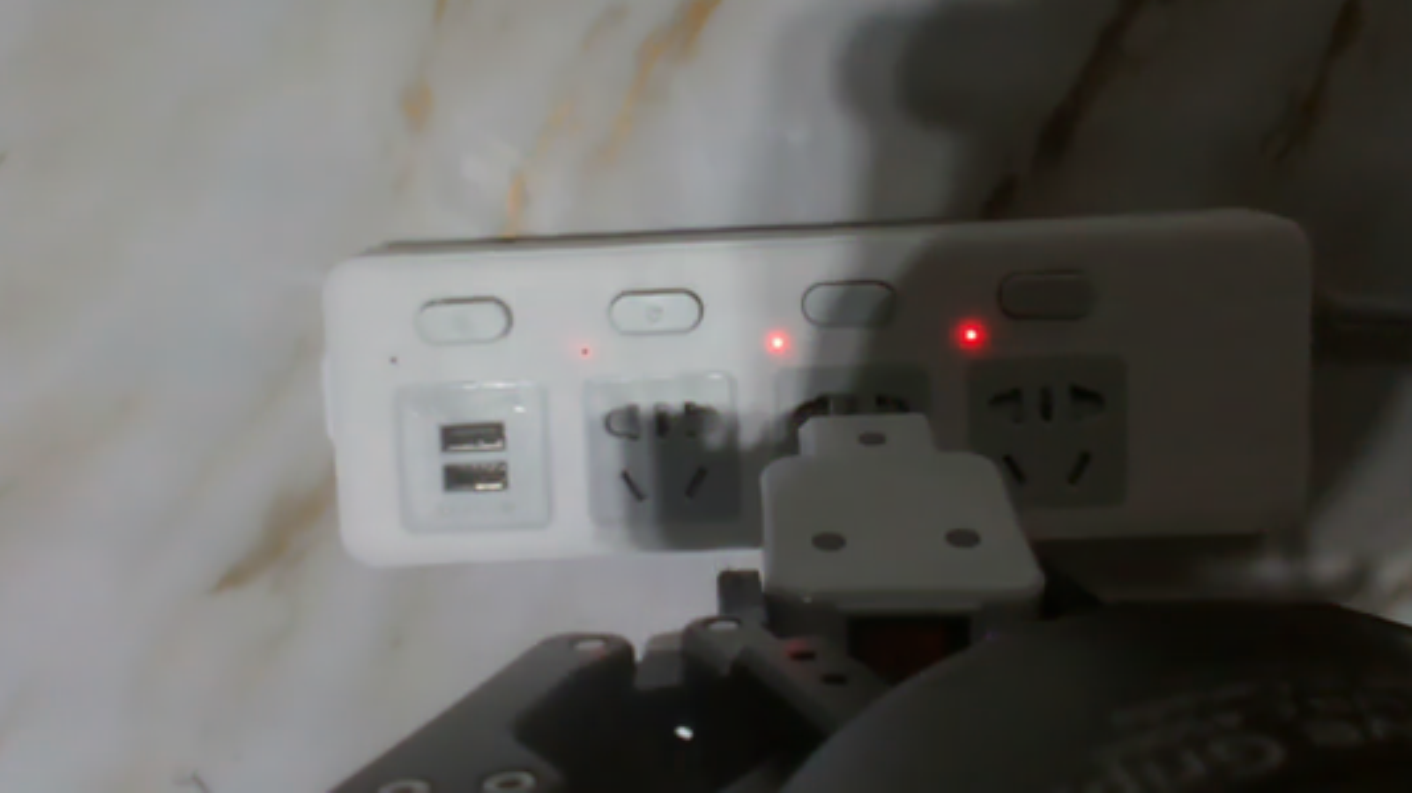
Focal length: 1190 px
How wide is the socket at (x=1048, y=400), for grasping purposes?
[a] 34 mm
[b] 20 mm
[a]

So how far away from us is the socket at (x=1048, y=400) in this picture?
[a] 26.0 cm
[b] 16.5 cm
[a]

